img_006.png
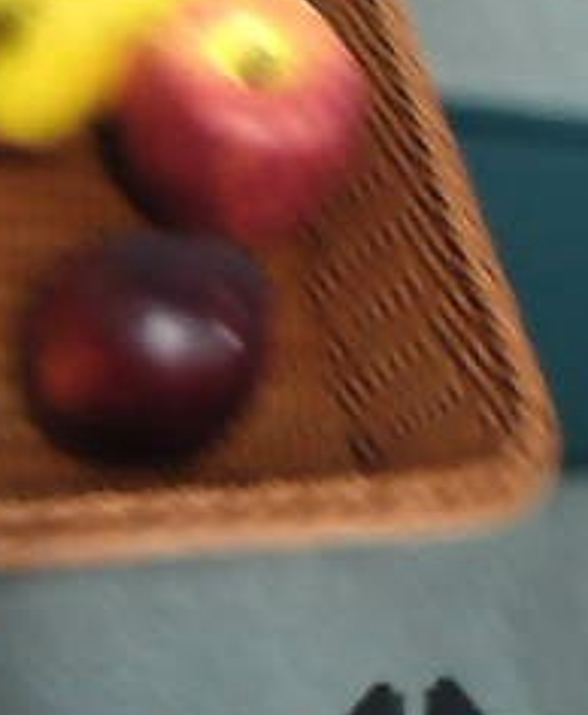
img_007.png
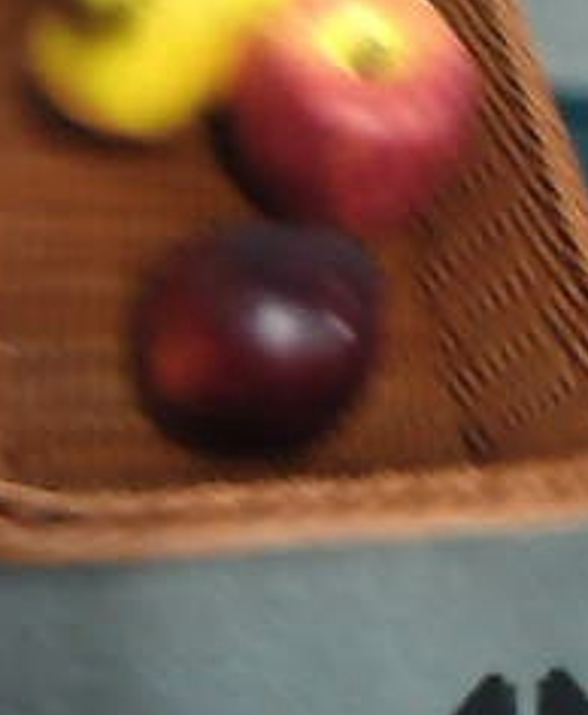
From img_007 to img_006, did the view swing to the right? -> yes
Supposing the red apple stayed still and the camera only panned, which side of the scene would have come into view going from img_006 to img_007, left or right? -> left
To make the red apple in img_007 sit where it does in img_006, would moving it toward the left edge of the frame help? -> yes
